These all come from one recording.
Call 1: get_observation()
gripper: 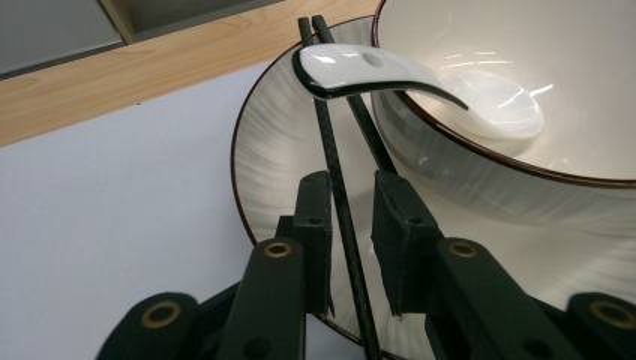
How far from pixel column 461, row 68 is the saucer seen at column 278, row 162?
9.6 cm.
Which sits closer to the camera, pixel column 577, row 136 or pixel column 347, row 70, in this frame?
Pixel column 347, row 70.
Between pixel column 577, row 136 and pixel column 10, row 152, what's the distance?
28.6 cm.
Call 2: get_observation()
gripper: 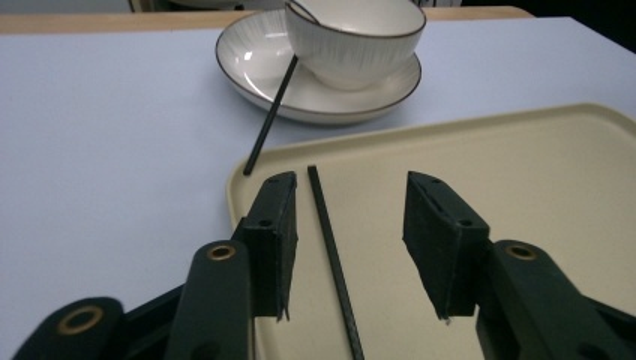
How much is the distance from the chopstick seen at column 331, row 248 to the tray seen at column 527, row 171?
18.1 cm.
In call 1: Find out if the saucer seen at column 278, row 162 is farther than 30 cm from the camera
No.
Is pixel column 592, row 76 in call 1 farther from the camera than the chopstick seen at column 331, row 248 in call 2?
No.
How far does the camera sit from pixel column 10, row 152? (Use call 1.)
18.0 cm.
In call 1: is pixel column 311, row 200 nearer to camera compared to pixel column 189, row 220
Yes.
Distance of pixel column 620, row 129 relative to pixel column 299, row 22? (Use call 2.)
32.2 cm.
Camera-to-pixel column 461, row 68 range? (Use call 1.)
15.1 cm.
